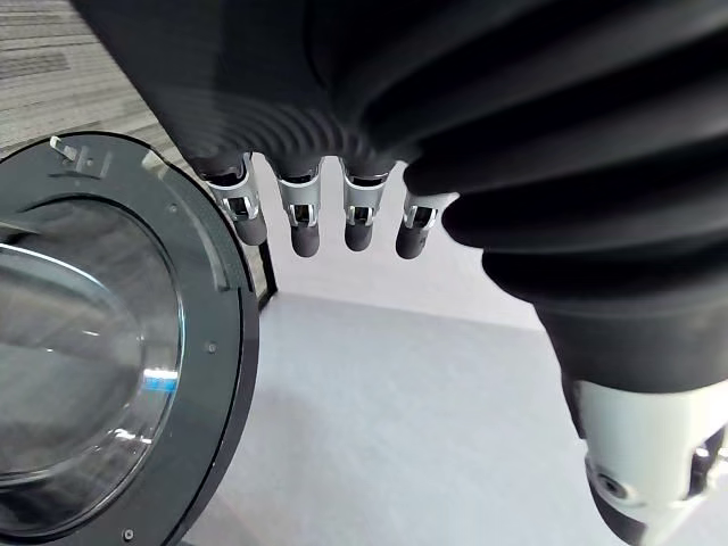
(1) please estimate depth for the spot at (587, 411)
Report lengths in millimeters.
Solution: Around 79 mm.
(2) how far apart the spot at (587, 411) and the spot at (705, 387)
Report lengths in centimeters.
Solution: Around 2.3 cm.
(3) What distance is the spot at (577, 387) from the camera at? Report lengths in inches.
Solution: Around 3.1 in.
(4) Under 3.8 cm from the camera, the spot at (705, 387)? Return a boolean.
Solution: False
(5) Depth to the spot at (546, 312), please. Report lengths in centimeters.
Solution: Around 7.0 cm.
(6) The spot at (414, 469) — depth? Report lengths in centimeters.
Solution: Around 79.3 cm.
